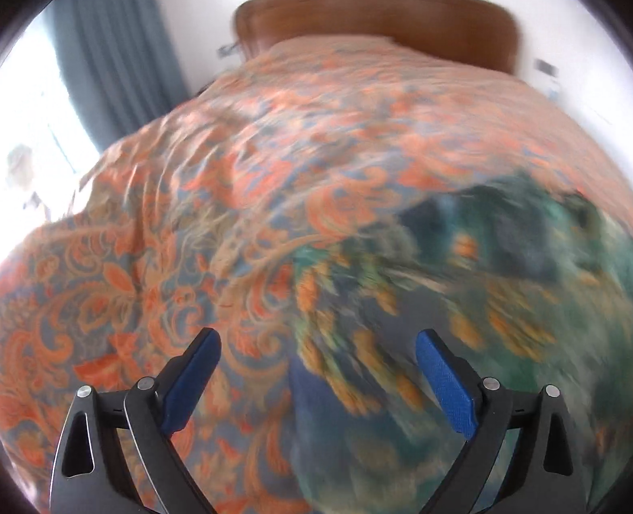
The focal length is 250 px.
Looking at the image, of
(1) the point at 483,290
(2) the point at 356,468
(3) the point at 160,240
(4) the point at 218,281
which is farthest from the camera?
(3) the point at 160,240

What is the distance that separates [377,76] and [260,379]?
0.900 metres

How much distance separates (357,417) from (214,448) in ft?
0.382

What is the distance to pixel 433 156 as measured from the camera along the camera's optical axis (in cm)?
28.7

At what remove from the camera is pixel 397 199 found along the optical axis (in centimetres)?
23.9

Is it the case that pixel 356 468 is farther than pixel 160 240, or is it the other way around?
pixel 160 240

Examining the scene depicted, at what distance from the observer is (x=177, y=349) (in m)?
0.187

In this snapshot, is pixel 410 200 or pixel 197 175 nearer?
pixel 410 200

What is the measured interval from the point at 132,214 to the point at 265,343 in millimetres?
301

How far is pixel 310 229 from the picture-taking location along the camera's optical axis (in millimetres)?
230

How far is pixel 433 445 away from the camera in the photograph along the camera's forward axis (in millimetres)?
95

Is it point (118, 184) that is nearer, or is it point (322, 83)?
point (118, 184)

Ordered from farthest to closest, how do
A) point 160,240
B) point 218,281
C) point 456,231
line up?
1. point 160,240
2. point 218,281
3. point 456,231

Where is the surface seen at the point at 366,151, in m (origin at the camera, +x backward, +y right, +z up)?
(-0.308, 0.067, 0.141)

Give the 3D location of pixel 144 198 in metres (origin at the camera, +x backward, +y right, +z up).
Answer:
(-0.321, -0.277, 0.095)

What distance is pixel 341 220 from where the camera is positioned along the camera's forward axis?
23.0 centimetres

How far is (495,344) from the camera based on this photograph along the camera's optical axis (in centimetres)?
12.3

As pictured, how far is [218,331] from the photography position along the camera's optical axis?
19.0cm

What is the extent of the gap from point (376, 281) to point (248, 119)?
0.530 m

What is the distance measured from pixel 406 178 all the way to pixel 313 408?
9.54 inches

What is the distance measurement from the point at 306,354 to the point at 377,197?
0.171 metres

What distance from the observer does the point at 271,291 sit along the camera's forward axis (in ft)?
0.686

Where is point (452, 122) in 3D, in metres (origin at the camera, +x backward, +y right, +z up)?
(-0.398, 0.277, 0.277)
